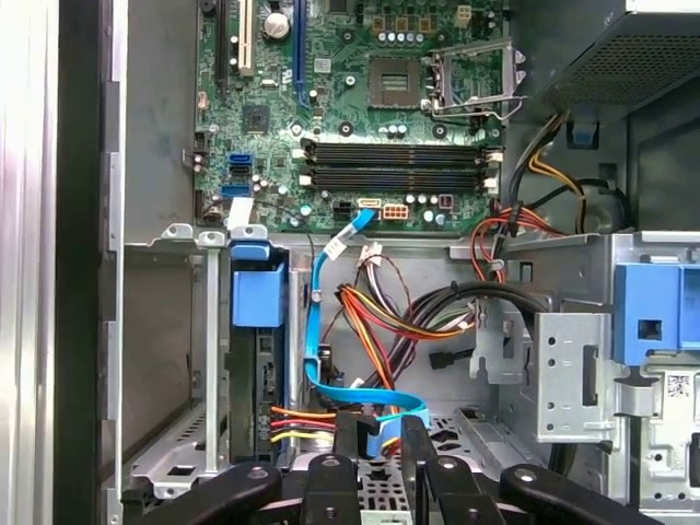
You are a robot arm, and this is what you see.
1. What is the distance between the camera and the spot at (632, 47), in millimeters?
Around 236 millimeters.
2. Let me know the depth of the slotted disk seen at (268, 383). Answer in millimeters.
Around 212 millimeters.
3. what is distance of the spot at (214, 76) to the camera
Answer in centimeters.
Around 34.5 centimeters.
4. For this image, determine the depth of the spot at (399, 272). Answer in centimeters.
Around 35.8 centimeters.
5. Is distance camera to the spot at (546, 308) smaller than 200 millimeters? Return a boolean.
False
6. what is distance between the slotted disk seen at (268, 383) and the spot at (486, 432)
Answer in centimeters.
Around 19.3 centimeters.
